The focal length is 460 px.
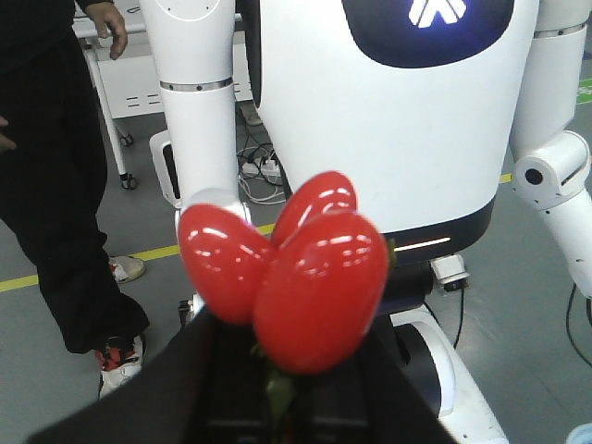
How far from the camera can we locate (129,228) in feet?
6.878

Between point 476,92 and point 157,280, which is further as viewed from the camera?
point 157,280

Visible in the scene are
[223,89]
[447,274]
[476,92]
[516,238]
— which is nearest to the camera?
[476,92]

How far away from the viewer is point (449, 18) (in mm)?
417

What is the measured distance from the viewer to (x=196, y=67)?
1.604 feet

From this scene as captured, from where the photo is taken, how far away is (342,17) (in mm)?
412

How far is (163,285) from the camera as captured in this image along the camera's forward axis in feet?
5.791

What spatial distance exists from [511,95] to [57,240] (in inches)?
39.68

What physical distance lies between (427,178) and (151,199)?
1.963 metres

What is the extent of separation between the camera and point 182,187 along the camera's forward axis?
0.575 meters

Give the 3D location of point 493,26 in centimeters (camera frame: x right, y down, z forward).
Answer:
(19.7, -16.5, 42.9)

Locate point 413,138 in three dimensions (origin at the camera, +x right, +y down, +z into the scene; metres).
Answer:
(0.133, -0.065, 0.466)

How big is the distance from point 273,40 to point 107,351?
116.3cm

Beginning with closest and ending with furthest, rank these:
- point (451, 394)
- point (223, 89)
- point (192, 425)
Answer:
point (192, 425)
point (223, 89)
point (451, 394)

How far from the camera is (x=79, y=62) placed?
3.227ft

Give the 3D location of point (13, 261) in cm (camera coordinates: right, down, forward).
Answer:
(-114.8, 25.2, 195.8)

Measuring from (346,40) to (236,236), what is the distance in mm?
366

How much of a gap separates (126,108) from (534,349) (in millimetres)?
1944

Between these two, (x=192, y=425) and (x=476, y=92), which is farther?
(x=476, y=92)

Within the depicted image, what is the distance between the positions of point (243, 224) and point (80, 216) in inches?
44.37

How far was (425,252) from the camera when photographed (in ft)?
1.823

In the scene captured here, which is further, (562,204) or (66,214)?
(66,214)

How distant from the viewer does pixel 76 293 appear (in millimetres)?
1196
